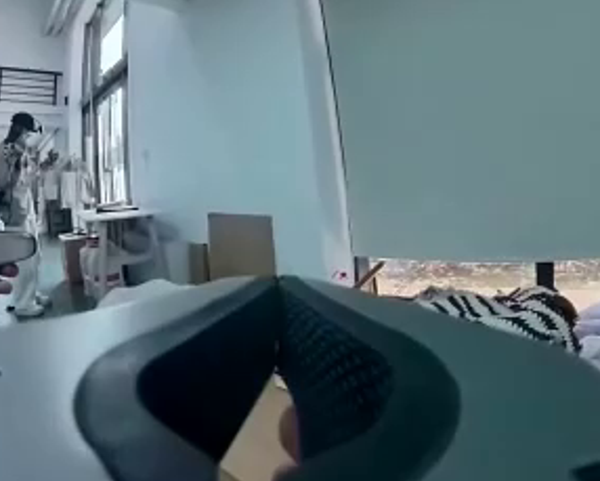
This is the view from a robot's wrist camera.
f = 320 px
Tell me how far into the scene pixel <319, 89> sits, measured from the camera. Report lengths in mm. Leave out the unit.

1499

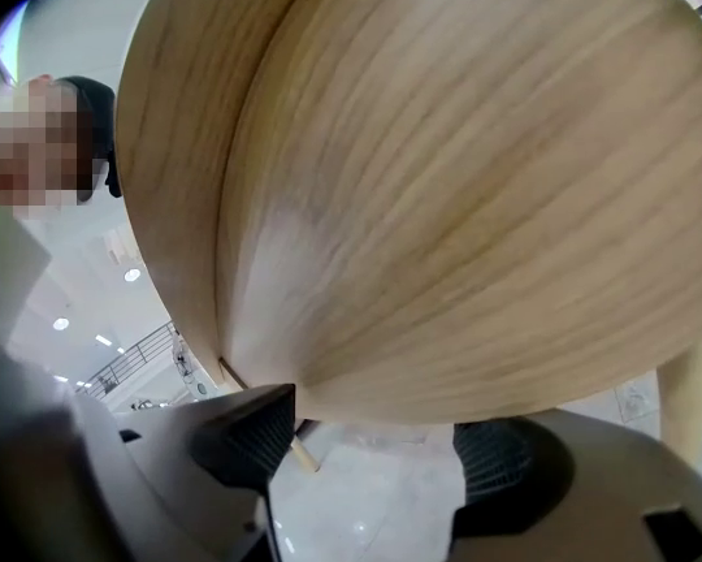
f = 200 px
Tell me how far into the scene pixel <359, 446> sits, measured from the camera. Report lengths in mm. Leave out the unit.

489

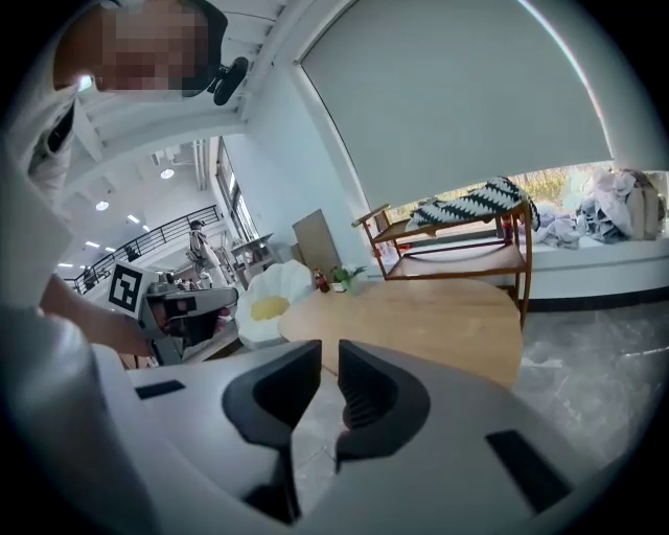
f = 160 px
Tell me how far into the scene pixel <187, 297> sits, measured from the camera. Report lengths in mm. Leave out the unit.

150

